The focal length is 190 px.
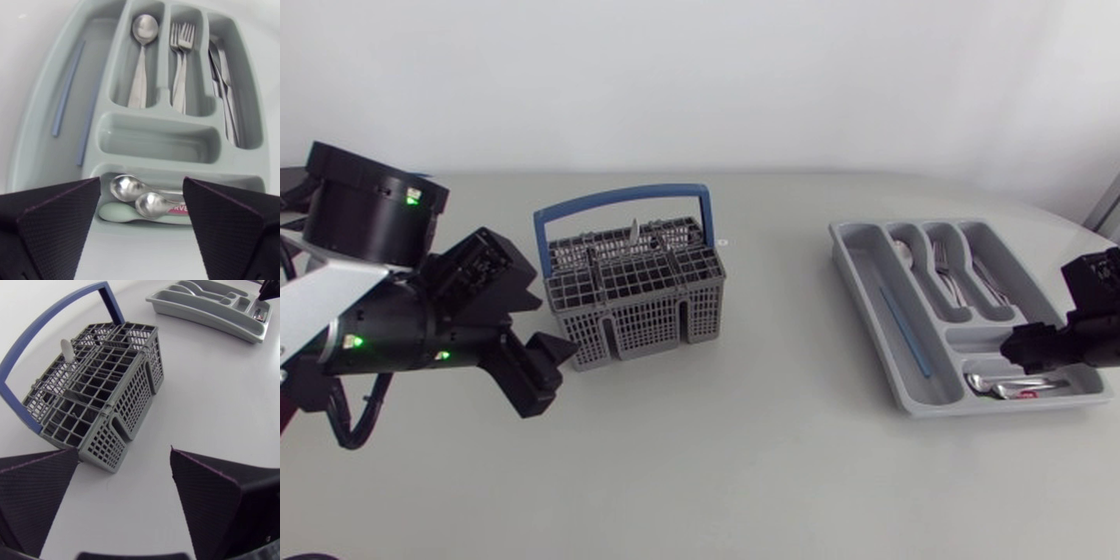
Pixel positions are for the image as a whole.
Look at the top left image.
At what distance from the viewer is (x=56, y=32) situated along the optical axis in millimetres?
296

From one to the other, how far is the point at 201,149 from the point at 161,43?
0.550 ft

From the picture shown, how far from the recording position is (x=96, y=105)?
0.623ft

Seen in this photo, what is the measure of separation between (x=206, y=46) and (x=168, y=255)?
0.293 metres

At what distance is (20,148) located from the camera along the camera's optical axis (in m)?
0.172

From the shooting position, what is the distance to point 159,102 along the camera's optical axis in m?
0.196

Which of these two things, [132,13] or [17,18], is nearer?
[132,13]

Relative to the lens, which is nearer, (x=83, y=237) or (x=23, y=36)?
(x=83, y=237)

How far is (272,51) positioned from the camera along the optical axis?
0.344 metres

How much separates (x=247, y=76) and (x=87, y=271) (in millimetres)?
322

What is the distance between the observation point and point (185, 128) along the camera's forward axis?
0.201 m

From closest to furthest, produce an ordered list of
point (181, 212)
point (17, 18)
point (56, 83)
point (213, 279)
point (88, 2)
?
point (213, 279)
point (181, 212)
point (56, 83)
point (88, 2)
point (17, 18)

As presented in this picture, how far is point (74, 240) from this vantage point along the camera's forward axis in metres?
0.078

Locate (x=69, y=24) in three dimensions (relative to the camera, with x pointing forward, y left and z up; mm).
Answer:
(230, 105, 168)

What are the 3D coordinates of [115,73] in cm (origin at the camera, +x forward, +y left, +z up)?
(21.3, 2.9, 7.8)

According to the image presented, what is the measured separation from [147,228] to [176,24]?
12.71 inches

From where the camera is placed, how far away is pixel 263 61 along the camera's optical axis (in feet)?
1.054
